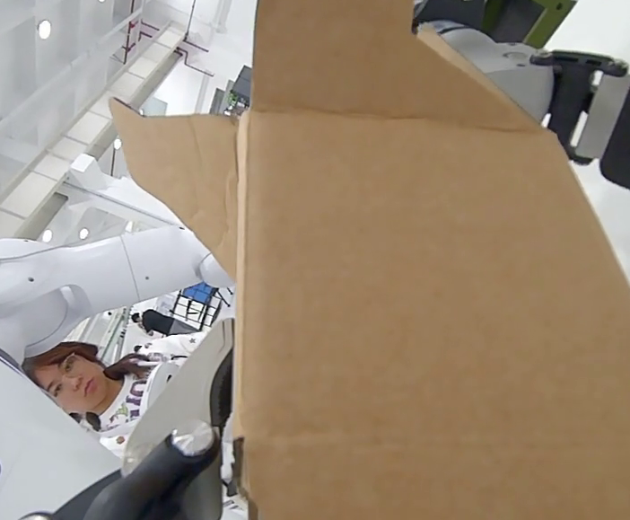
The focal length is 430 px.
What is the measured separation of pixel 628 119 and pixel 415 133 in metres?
0.161

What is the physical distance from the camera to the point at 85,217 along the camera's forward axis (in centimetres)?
534.0

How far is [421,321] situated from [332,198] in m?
0.032

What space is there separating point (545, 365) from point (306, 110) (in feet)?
0.248

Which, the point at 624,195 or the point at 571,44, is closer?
the point at 624,195

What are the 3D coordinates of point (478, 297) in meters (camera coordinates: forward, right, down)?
(0.081, 0.030, 0.007)

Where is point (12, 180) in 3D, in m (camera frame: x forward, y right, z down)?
(5.006, -3.783, -1.048)

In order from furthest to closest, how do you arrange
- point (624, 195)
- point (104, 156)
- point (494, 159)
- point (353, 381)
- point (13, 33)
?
point (104, 156) > point (13, 33) > point (624, 195) > point (494, 159) > point (353, 381)

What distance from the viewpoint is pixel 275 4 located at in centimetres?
10.7

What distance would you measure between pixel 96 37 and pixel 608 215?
707.3 cm

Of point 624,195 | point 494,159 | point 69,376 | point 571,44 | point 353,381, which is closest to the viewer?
point 353,381

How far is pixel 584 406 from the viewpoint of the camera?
71 millimetres

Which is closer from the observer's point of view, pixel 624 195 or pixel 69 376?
pixel 624 195

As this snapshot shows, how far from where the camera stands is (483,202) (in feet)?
0.319

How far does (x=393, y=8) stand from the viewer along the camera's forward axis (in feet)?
0.362

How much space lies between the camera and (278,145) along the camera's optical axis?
99 millimetres

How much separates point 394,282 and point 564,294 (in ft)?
0.109

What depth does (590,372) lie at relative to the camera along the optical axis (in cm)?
7.5

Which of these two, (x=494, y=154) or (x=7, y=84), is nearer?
(x=494, y=154)

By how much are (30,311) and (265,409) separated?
50.6 centimetres

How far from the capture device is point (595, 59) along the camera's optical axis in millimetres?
216

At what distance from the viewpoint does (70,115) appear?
5.736 meters

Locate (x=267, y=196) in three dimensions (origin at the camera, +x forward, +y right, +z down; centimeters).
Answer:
(8.9, -1.0, -1.3)
